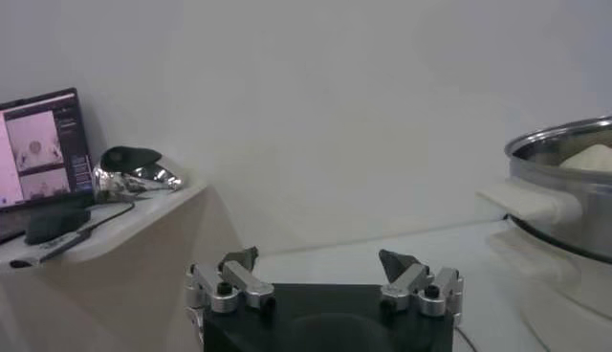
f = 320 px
Along the viewing direction, how far away is the spot at pixel (117,316)? Answer: 839 mm from the camera.
distance from camera to the spot at pixel (81,130)? Answer: 704 mm.
How far does the spot at pixel (447,196) lie from the point of view of this shot? Answer: 664 mm.
